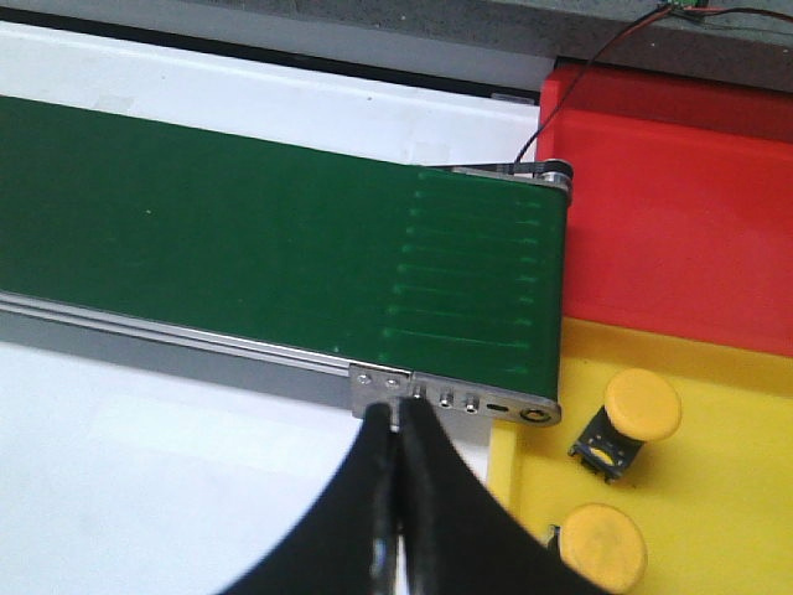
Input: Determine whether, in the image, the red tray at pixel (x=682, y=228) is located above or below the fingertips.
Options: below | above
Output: above
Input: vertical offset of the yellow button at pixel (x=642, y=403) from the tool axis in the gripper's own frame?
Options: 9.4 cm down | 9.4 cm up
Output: 9.4 cm down
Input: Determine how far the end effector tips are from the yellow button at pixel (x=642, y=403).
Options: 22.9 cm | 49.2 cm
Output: 22.9 cm
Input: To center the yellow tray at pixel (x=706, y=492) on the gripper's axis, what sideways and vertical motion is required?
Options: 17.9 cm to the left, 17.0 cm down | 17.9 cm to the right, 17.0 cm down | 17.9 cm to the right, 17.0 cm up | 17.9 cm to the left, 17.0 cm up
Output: 17.9 cm to the right, 17.0 cm down
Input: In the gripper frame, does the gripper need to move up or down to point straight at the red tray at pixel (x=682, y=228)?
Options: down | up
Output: down
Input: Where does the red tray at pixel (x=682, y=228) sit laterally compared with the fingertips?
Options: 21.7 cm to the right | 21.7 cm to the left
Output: 21.7 cm to the right
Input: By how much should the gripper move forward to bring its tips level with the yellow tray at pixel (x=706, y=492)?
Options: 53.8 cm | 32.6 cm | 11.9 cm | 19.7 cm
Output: 19.7 cm
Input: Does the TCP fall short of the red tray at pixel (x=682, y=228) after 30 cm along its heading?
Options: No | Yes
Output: Yes
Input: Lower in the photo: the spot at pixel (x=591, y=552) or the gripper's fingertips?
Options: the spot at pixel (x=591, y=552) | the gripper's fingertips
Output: the spot at pixel (x=591, y=552)
